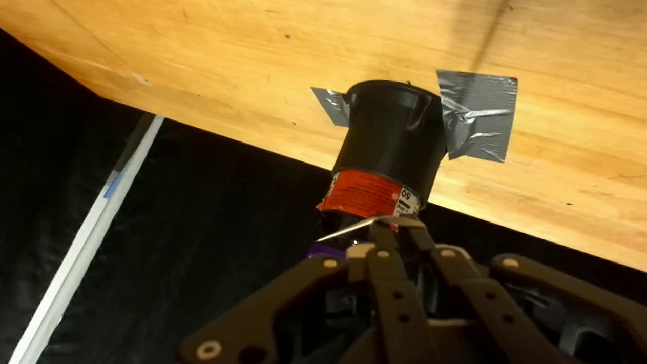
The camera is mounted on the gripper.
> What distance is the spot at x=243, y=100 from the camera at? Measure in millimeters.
434
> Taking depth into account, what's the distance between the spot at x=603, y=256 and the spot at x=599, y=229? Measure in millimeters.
96
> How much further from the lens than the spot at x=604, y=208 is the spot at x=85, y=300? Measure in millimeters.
536
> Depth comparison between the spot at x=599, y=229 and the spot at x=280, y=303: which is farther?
spot at x=599, y=229
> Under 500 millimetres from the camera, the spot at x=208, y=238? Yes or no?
no
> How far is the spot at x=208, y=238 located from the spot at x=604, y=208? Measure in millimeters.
737
